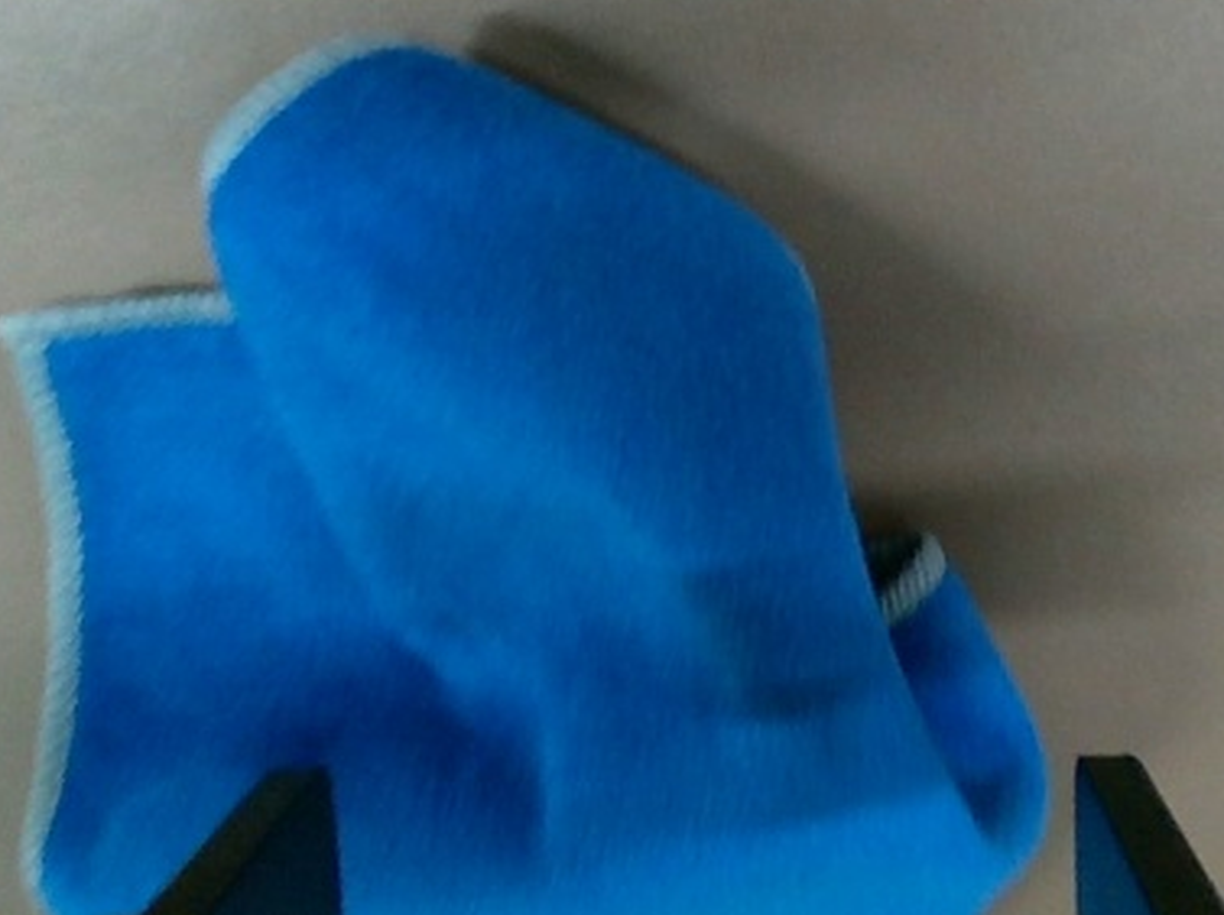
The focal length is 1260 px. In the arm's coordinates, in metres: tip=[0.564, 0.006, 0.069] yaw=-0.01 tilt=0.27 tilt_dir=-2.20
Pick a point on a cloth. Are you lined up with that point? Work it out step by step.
Cloth: at (456, 511)
Spot straight below the gripper: (736, 690)
Gap right in the picture ≈ -0.047 m
Gap up in the picture ≈ 0.019 m
Picture right, in the arm's axes = (cos(yaw), sin(yaw)) = (cos(-0.01), sin(-0.01)) = (1.000, -0.010)
Picture up, in the arm's axes = (-sin(yaw), cos(yaw)) = (0.010, 1.000)
Move = gap right · picture right + gap up · picture up = -0.047 · (1.000, -0.010) + 0.019 · (0.010, 1.000) = (-0.047, 0.019) m
New position = tip + move = (0.564, 0.006) + (-0.047, 0.019) = (0.517, 0.025) m
Length of the move = √((-0.047)² + 0.019²) = 0.051 m
Lined up (within 0.02 m)? 0.051 ≥ 0.02, so no
